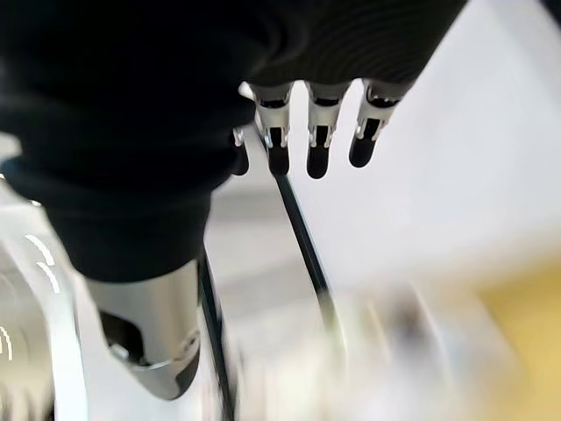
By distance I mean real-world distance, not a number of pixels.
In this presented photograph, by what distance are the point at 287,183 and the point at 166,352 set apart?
26.30 inches

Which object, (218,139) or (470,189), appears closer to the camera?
(218,139)

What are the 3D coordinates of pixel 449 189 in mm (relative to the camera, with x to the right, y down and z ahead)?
(271, -52, 415)

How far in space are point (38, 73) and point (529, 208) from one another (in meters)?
0.476

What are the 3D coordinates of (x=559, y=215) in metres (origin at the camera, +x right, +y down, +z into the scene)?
(0.348, -0.010, 0.326)

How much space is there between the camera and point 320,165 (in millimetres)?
195

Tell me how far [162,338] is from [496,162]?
46.2cm

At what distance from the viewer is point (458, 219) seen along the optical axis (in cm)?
40.6

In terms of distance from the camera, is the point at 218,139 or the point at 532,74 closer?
the point at 218,139

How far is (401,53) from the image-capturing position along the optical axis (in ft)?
0.226

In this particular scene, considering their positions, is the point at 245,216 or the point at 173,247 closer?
the point at 173,247

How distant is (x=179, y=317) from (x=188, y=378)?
2.11 inches

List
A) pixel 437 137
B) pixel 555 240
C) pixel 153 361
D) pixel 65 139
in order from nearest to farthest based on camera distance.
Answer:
pixel 65 139 < pixel 153 361 < pixel 555 240 < pixel 437 137

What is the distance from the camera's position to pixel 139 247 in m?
0.061

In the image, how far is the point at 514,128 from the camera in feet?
1.171

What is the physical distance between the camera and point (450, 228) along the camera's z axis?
413mm

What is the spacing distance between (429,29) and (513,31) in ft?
1.468

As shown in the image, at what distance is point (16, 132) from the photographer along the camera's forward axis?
5.6 centimetres

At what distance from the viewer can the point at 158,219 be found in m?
0.058

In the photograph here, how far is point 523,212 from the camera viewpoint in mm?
351

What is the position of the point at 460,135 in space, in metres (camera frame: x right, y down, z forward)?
(0.278, -0.128, 0.401)

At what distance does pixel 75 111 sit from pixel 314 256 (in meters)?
0.648

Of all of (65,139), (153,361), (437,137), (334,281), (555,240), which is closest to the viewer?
(65,139)
